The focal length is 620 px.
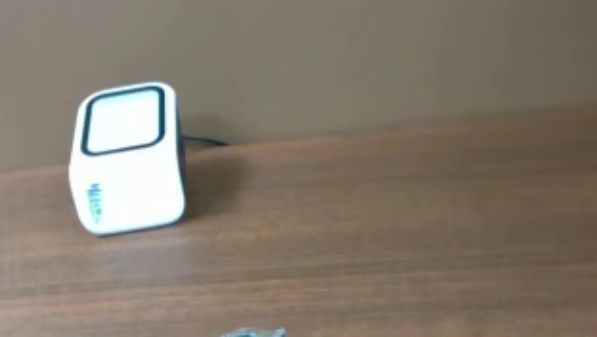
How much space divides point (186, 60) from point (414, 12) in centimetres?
21.8

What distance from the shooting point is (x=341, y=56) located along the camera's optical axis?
59.0 cm

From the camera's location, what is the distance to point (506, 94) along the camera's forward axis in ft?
1.97

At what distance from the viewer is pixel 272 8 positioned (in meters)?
0.57

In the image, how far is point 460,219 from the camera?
0.46 m

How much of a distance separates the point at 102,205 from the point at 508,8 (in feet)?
1.29

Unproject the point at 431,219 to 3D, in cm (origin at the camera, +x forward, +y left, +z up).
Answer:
(46.5, -9.8, -3.7)

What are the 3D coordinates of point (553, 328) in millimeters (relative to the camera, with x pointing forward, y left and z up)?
(350, -142, -89)

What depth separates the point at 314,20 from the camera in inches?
22.58

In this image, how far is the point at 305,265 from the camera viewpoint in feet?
1.42

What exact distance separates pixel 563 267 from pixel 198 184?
1.031 ft

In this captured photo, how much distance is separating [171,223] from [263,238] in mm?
88

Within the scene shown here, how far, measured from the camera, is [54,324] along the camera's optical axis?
0.41 meters

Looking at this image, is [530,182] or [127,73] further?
[127,73]

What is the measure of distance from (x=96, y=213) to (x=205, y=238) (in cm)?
9.4

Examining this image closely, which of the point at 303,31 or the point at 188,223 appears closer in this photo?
the point at 188,223

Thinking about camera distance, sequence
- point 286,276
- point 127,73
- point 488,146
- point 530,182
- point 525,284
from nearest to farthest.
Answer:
point 525,284 → point 286,276 → point 530,182 → point 488,146 → point 127,73

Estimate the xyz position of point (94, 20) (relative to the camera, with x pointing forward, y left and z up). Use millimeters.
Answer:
(579, 193, 141)

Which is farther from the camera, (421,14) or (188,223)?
(421,14)

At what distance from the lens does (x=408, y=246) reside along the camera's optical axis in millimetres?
439

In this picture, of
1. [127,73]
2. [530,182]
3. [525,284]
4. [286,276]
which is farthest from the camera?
[127,73]

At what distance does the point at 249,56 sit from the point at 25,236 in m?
0.26

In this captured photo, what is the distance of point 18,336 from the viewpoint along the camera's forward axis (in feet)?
1.33
